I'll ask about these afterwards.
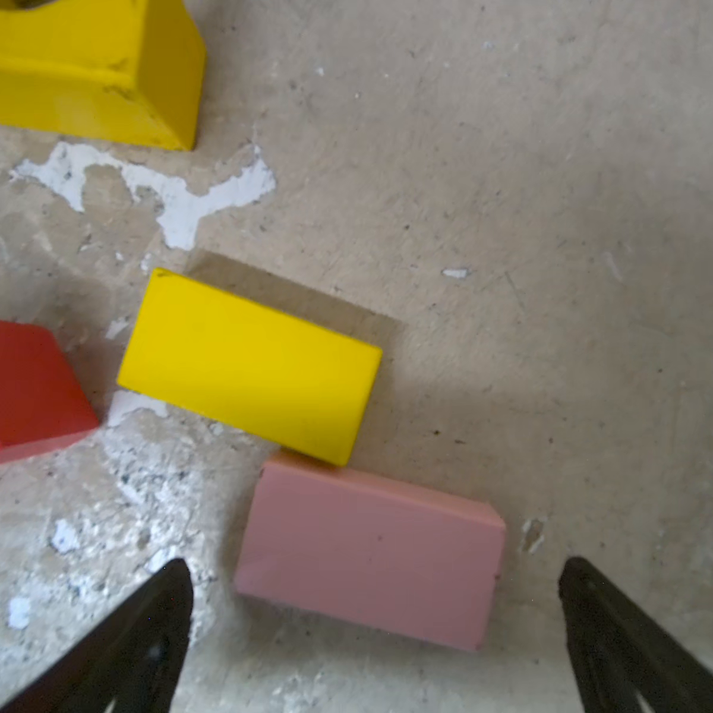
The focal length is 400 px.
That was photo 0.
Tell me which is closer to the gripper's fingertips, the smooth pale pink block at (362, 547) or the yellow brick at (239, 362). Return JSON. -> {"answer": "smooth pale pink block"}
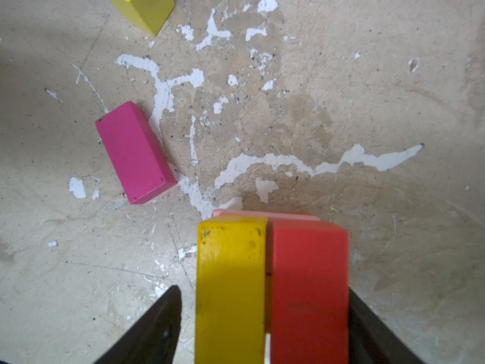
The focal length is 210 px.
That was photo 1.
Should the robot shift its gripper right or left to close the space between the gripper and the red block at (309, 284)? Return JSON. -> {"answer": "right"}
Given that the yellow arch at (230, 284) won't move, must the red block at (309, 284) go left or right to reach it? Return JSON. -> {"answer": "left"}
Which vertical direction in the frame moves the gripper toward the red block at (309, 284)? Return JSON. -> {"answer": "up"}
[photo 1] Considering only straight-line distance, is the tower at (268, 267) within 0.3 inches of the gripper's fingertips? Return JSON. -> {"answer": false}
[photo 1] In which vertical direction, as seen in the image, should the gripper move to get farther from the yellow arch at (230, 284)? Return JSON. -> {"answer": "down"}
